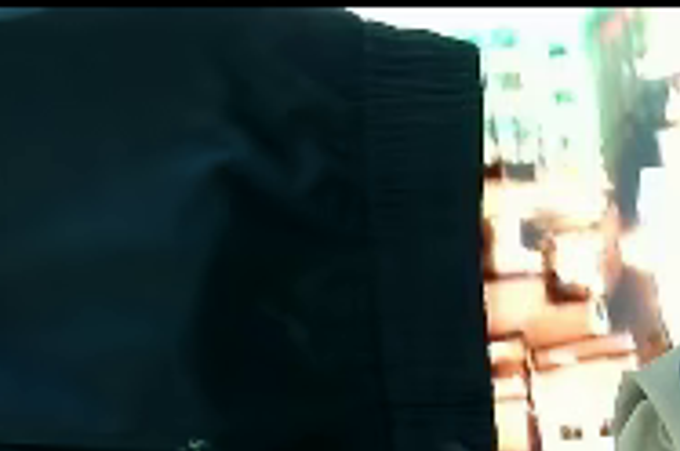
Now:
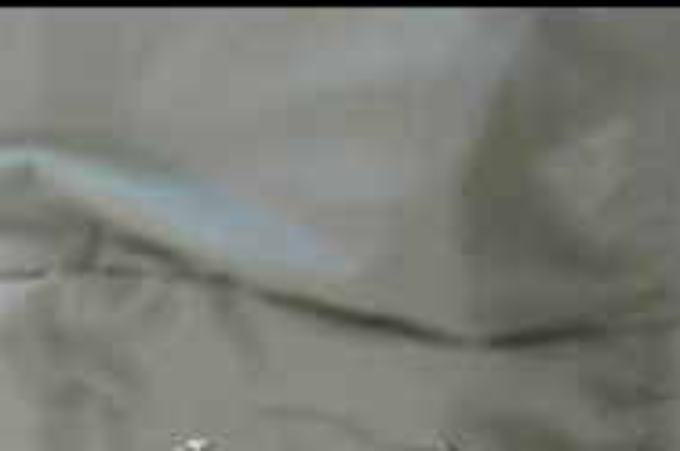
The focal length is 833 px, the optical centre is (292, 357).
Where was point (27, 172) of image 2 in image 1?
out of view
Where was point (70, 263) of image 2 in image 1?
out of view
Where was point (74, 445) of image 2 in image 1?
out of view
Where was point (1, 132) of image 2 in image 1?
out of view
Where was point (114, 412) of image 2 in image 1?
out of view
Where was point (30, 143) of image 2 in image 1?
out of view
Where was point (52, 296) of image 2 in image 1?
out of view
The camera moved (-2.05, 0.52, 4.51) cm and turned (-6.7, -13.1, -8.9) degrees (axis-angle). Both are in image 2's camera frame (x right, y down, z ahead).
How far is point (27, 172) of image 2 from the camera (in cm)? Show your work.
Same point in image 1: out of view, so can't triangulate
Estimated depth ≈ 45.0 cm
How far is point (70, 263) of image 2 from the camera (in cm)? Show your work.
Same point in image 1: out of view, so can't triangulate
Estimated depth ≈ 45.1 cm
